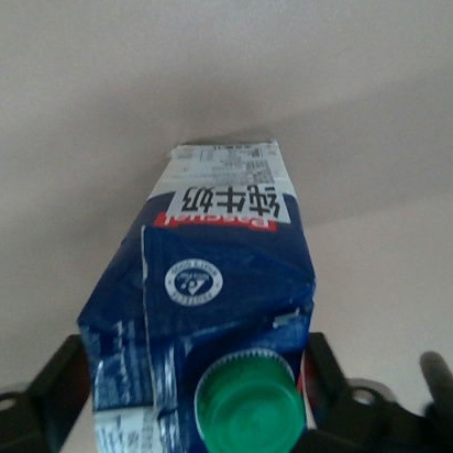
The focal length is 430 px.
lateral gap to the green round cap at pixel (x=250, y=409):
0.7 inches right.
the green round cap at pixel (x=250, y=409) depth value:
4.7 inches.
